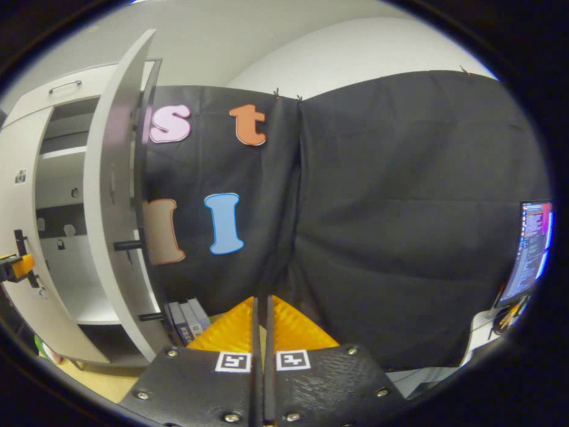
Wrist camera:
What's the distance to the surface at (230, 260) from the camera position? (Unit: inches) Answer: 34.4 inches
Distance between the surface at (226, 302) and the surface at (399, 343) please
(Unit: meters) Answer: 0.858 meters
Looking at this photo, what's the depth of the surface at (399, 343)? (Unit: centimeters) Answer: 55.1 centimeters
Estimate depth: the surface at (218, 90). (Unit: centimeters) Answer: 84.6 centimeters
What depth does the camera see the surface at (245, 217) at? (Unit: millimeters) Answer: 919 millimeters
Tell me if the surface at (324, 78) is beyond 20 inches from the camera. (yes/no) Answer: yes
